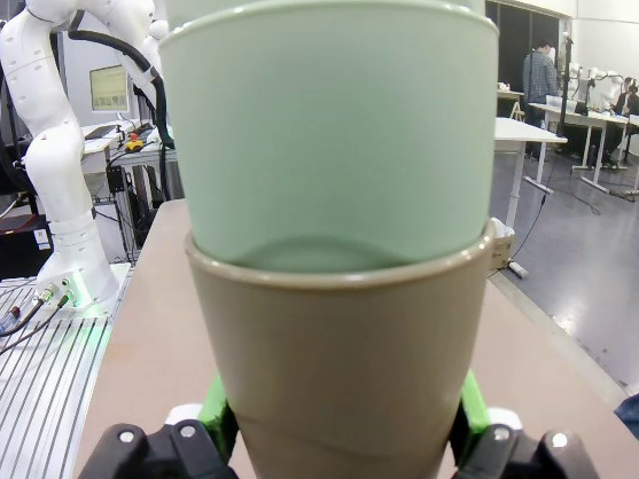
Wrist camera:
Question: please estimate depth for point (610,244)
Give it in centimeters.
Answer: Approx. 272.7 cm.

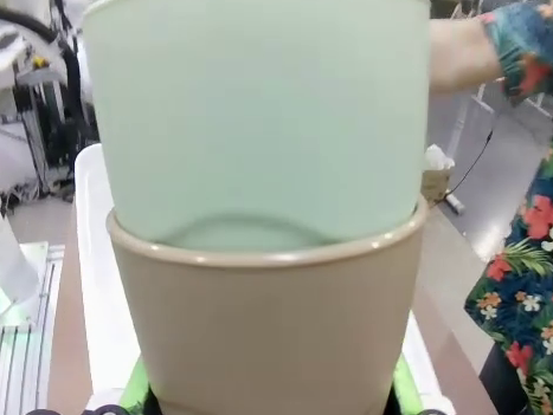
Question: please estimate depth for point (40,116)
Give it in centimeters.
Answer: Approx. 215.9 cm.

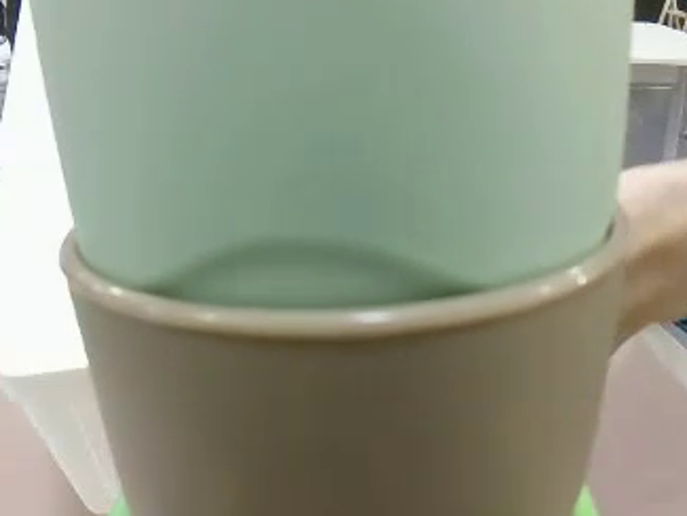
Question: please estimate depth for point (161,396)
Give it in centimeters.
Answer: Approx. 7.9 cm.

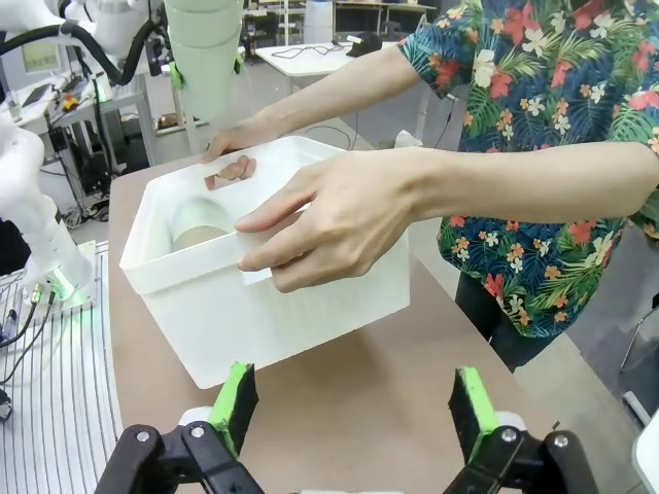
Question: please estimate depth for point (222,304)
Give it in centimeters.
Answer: Approx. 32.8 cm.

